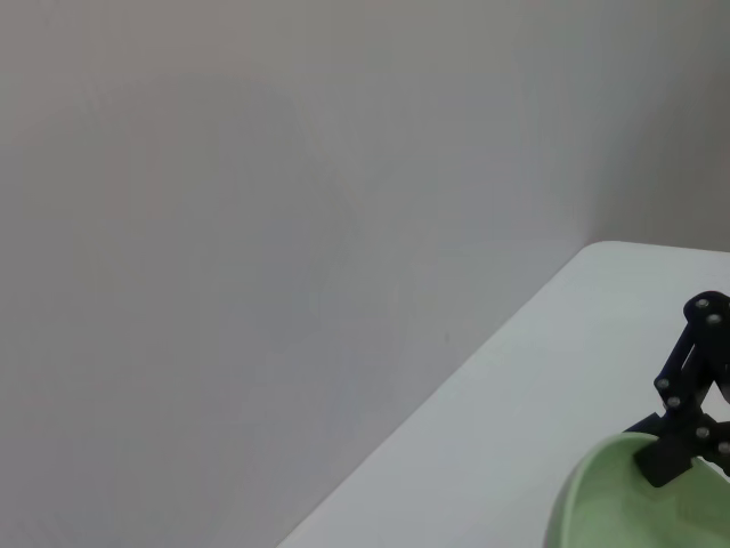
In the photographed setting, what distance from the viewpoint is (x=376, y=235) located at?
0.44 metres

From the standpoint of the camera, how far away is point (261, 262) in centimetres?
38.6

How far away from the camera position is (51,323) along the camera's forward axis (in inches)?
12.45

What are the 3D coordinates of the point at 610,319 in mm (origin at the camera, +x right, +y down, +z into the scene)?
(198, 33, 546)

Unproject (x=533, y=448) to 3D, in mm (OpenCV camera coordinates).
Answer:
(112, 109, 445)

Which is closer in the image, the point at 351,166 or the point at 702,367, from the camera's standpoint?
the point at 702,367

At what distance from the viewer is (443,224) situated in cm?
48.5

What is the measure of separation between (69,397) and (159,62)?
0.16m

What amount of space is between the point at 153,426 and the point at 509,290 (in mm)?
305

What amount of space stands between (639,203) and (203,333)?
488 mm

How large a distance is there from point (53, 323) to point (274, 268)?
0.12 meters

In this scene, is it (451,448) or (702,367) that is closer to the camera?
(702,367)

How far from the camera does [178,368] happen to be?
1.194 feet

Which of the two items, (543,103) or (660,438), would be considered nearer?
(660,438)

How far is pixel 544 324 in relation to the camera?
563 millimetres

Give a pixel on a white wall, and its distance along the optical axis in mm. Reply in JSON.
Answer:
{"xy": [284, 227], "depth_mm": 392}

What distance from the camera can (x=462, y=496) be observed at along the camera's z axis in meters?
0.43

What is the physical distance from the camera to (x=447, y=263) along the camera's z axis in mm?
496
